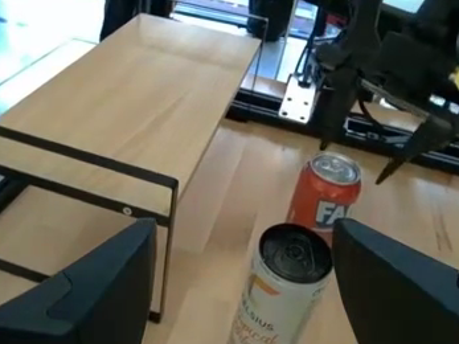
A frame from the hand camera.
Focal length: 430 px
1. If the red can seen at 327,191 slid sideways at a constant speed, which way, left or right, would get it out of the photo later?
left
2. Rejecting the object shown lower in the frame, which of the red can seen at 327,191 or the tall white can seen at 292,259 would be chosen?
the red can
